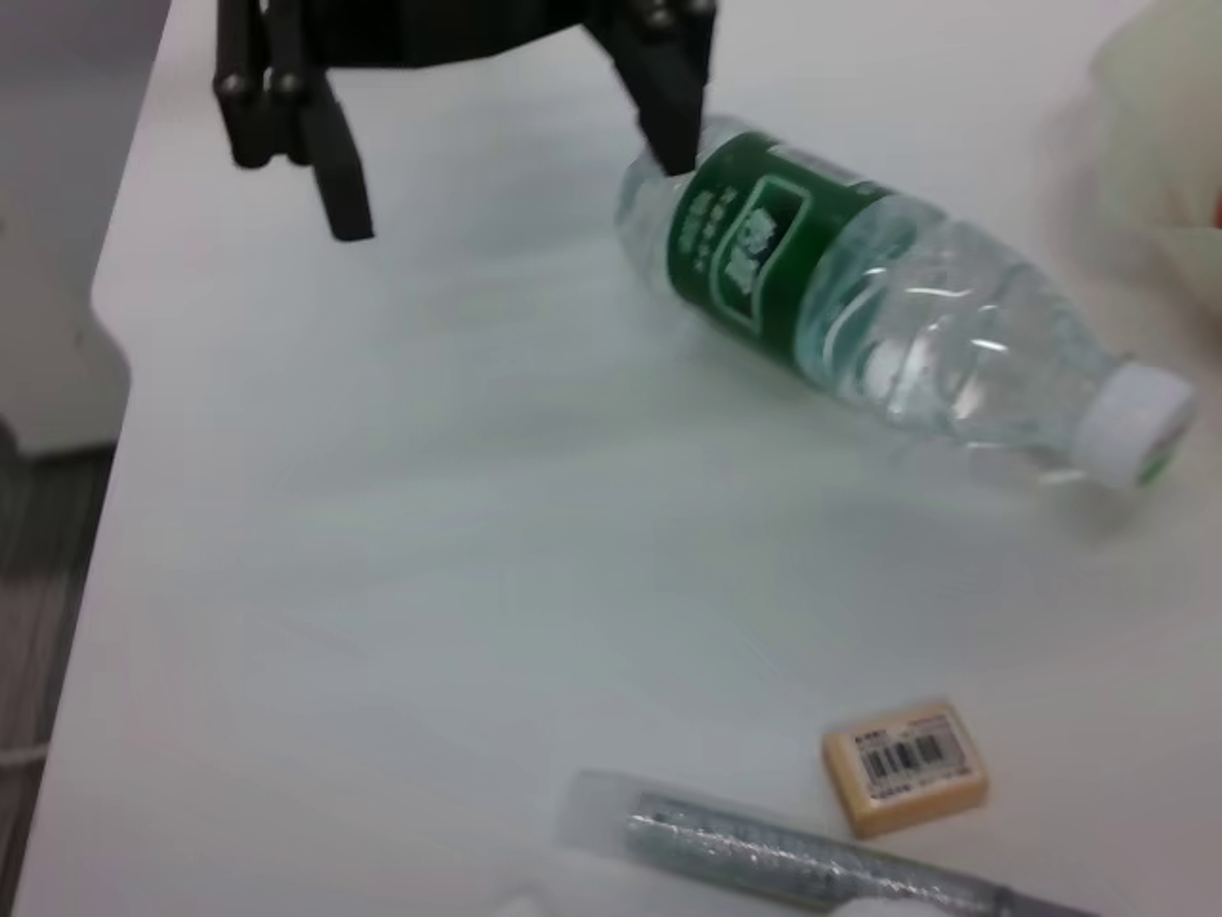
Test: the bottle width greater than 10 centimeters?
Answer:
No
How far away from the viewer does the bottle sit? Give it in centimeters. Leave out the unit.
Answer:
31.6
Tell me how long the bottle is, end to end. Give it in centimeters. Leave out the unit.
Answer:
17.9
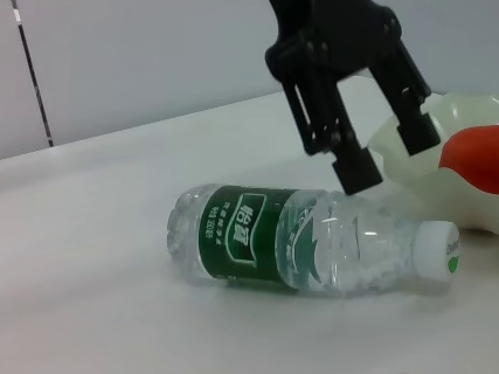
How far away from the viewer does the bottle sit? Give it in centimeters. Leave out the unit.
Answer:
40.0
